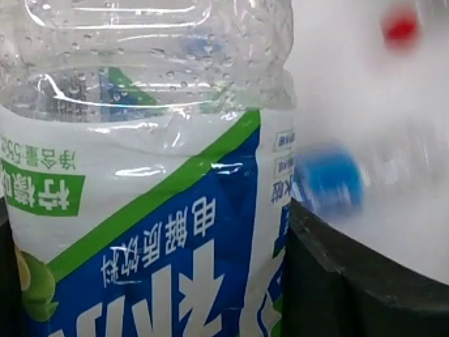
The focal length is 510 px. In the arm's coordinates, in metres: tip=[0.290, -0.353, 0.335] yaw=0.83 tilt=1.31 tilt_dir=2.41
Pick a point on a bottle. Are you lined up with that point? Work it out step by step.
Bottle: at (133, 240)
Going straight down, the gripper lands at: (177, 312)
Offset right in the image ≈ 0.000 m
Offset up in the image ≈ -0.027 m (as if seen from straight overhead; perspective puts the point's pixel above the landing spot)
Image right, in the arm's axes = (cos(yaw), sin(yaw)) = (cos(0.83), sin(0.83)) = (0.675, 0.738)
Image up, in the arm's axes = (-sin(yaw), cos(yaw)) = (-0.738, 0.675)
Move = offset right × image right + offset up × image up = 0.000 × (0.675, 0.738) + (-0.027) × (-0.738, 0.675) = (0.020, -0.018) m
Target = tip + move = (0.290, -0.353) + (0.020, -0.018) = (0.310, -0.371) m
Length of the move = √(0.020² + (-0.018)²) = 0.027 m
Lined up (within 0.02 m)? 0.027 ≥ 0.02, so no
